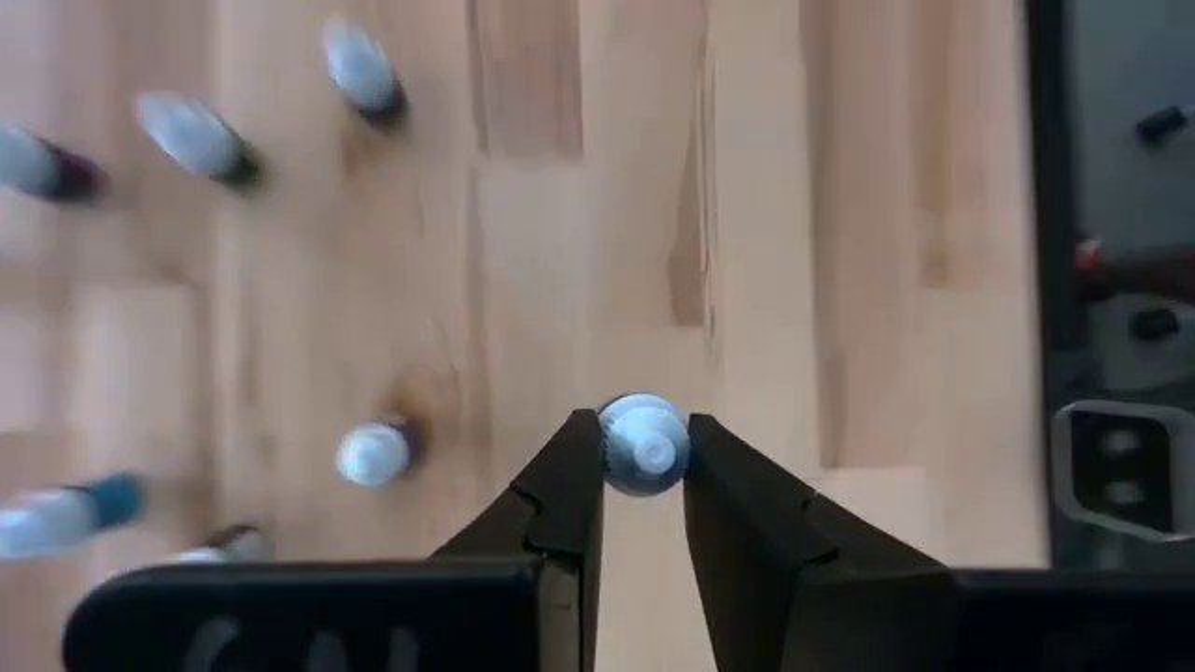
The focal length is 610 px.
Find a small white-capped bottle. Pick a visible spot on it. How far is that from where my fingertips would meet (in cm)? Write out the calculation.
Where the fingertips would meet: at (658, 446), depth ≈ 11.0 cm
Small white-capped bottle: at (376, 447), depth ≈ 17.9 cm
Forward = object depth - fingertip depth = 17.9 - 11.0 = 6.9 cm
Right of the fingertips ≈ -7.7 cm
Down from the fingertips ≈ 1.3 cm
Distance = √(forward² + right² + down²) = √(6.9² + (-7.7)² + 1.3²) = 10.4 cm
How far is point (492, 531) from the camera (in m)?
0.065
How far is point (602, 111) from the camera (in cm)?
22.8
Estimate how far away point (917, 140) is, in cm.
24.0
